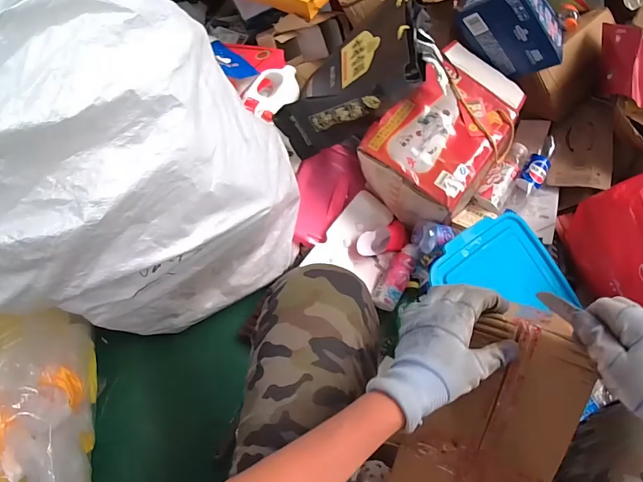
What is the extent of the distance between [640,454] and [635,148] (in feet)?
2.83

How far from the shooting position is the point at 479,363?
335 millimetres

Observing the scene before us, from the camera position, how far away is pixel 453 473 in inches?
14.86

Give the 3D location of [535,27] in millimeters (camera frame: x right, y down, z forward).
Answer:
(458, -515, 791)

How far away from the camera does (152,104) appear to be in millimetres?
428

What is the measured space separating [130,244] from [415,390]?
381mm

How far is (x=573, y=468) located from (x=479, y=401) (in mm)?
161

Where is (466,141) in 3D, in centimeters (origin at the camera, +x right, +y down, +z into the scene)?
(28.8, -21.2, 81.3)

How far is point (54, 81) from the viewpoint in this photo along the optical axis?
1.115ft

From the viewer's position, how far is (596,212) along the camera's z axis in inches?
30.71

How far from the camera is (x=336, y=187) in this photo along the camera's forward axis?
100.5cm

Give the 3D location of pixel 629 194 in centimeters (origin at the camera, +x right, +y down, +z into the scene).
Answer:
(62.6, -12.2, 70.4)

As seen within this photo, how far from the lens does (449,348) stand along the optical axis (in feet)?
1.10

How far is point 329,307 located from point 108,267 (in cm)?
29.7

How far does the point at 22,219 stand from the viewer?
382 mm

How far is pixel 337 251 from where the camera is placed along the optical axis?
0.90m

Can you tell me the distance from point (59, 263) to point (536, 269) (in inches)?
31.34
